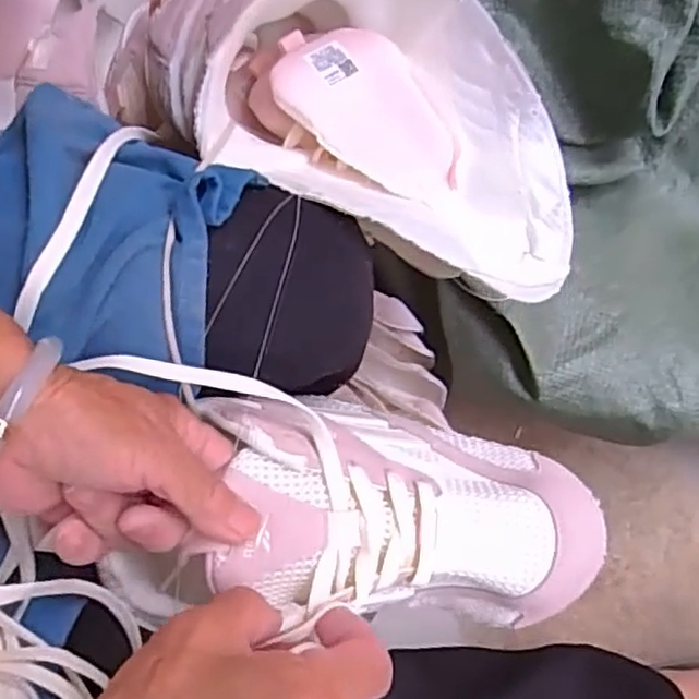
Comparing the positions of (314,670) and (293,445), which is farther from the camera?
(293,445)

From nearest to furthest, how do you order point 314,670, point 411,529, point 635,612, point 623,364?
point 314,670, point 411,529, point 623,364, point 635,612

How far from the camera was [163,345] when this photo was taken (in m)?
0.329

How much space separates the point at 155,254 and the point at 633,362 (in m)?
0.374

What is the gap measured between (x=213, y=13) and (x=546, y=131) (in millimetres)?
192

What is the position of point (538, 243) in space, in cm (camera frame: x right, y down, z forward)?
(10.6, -6.0, 40.9)

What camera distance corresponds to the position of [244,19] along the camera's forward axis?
338 millimetres

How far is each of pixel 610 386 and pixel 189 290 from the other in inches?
13.69

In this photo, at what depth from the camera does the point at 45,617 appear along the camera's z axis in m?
0.325

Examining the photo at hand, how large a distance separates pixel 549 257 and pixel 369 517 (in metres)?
0.179

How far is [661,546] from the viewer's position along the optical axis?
27.63 inches

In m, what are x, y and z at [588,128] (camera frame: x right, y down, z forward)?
(0.206, -0.191, 0.624)

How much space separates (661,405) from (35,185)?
0.450 metres

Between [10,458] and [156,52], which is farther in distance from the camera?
[156,52]

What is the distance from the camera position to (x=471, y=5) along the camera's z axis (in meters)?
0.404

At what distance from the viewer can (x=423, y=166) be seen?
41.5cm

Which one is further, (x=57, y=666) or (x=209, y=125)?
(x=209, y=125)

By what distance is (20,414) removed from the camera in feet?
0.867

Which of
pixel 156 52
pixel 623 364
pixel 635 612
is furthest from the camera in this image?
pixel 635 612

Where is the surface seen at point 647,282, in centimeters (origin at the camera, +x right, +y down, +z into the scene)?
(23.8, -5.3, 58.3)

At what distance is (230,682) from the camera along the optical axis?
9.70 inches

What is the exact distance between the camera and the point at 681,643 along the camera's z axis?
68.3 centimetres

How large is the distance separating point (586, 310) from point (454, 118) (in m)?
0.213
